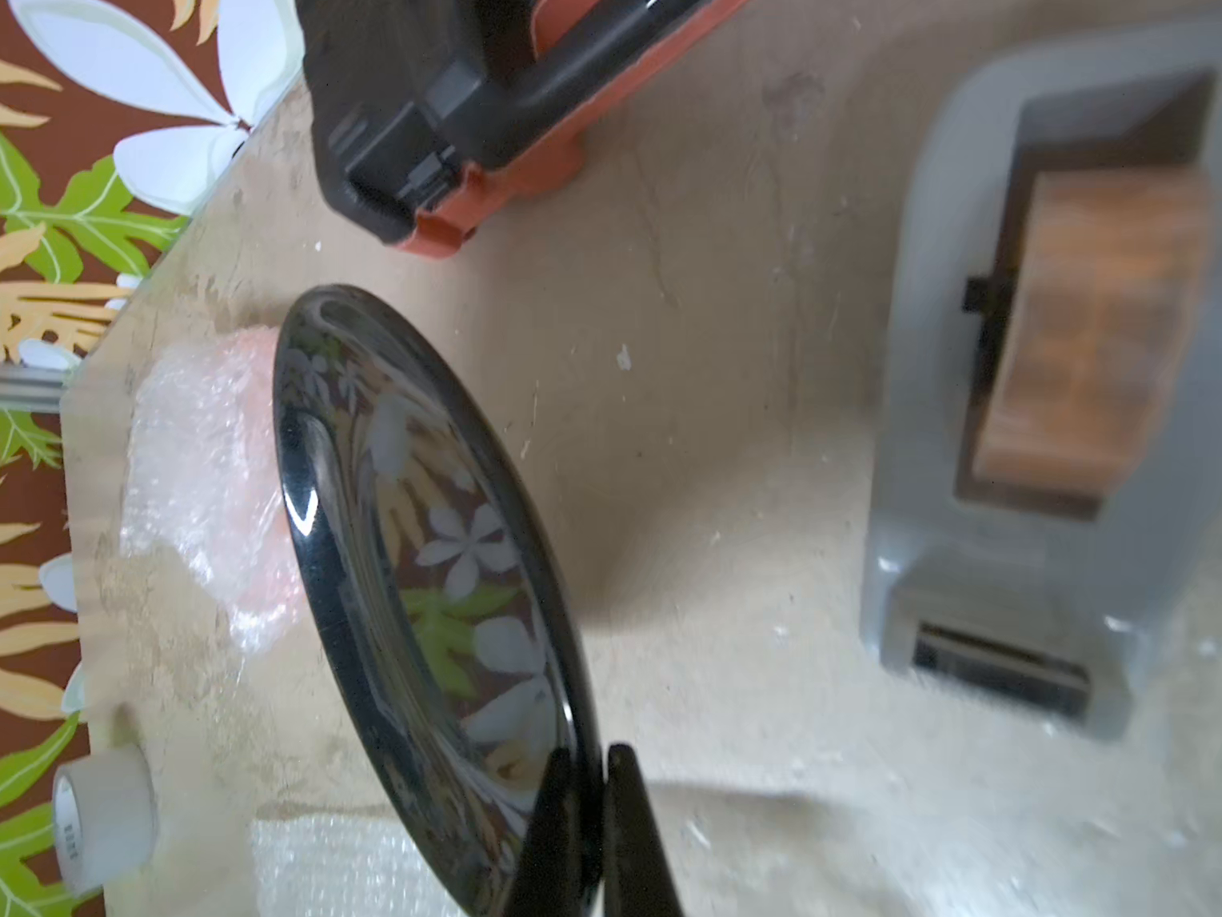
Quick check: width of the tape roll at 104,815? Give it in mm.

Best guess: 83 millimeters.

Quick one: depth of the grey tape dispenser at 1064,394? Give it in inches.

The grey tape dispenser at 1064,394 sits about 3.2 inches away.

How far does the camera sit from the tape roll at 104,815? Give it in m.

Looks like 0.433 meters.

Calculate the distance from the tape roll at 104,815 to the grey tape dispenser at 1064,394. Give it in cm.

Best guess: 63.5 centimeters.

